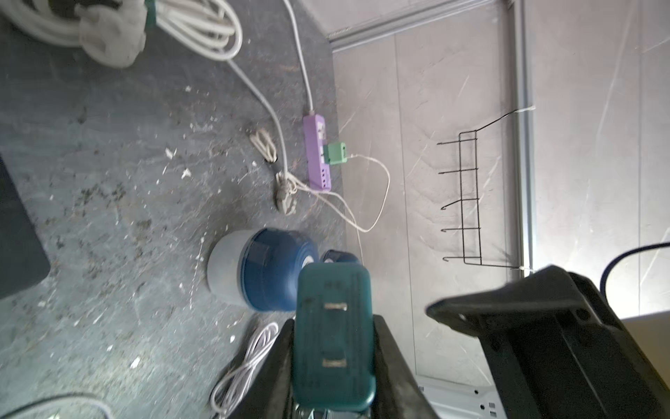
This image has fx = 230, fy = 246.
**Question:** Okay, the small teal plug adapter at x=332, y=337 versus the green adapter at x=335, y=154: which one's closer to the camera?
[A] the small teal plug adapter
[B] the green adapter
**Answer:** [A]

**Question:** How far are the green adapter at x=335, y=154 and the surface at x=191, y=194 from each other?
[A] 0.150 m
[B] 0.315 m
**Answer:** [B]

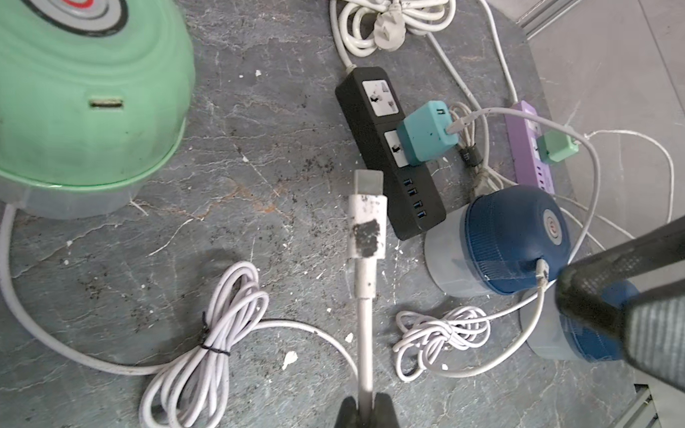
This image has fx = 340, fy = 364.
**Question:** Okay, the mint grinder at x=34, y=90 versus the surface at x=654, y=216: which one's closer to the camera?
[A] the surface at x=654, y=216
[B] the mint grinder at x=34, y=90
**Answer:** [B]

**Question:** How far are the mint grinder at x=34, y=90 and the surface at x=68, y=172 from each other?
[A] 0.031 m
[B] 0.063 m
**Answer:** [A]

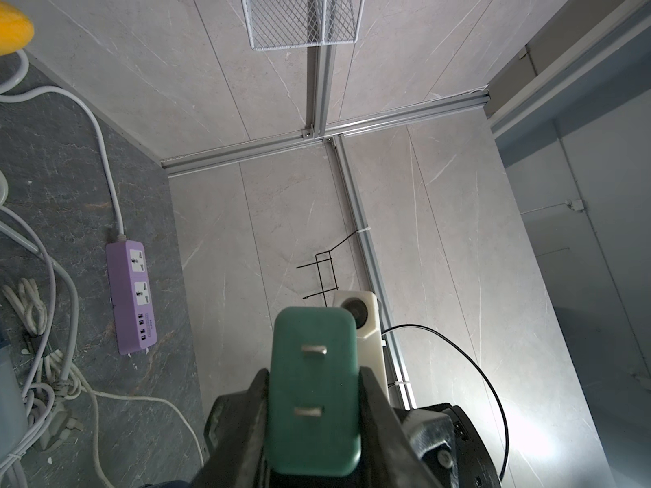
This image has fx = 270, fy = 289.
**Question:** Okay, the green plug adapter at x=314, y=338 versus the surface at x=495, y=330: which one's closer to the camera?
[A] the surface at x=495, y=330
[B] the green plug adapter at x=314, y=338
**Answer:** [B]

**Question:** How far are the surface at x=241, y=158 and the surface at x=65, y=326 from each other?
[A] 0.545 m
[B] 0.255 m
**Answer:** [A]

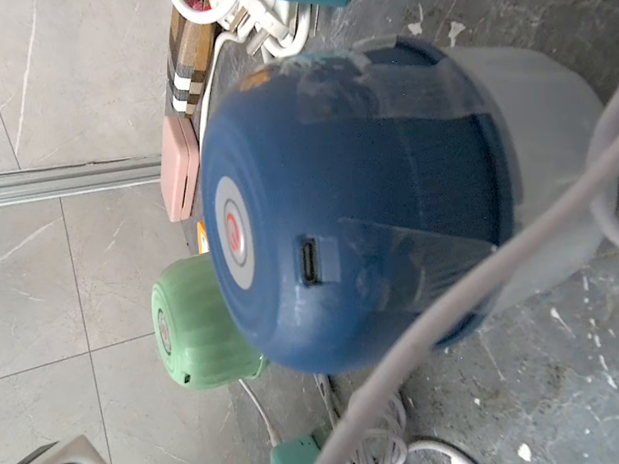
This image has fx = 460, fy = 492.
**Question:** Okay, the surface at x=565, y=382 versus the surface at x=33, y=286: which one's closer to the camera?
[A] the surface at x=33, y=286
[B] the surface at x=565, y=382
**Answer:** [B]

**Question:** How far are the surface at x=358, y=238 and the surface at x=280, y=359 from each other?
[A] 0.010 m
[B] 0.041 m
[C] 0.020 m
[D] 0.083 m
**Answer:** [B]

